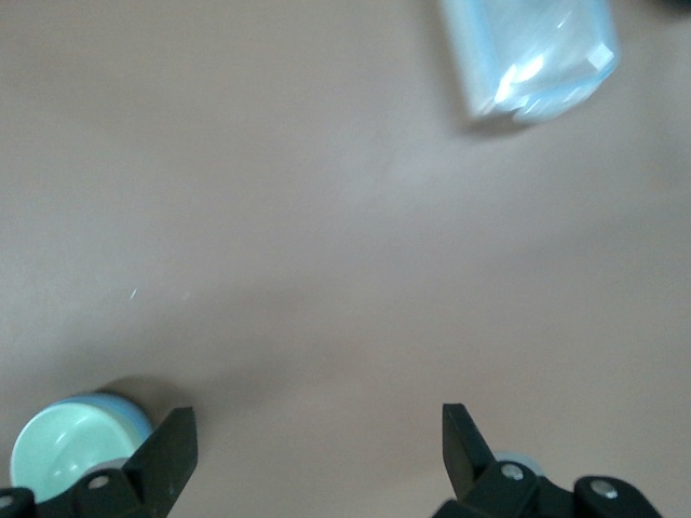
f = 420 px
The separation between the fingertips and the blue bowl at (116, 408) measures 0.361 m.
The lateral correction needed for the green bowl at (61, 452) is to the left.
The fingertips would draw even with the green bowl at (61, 452) after a forward move of 0.243 m.
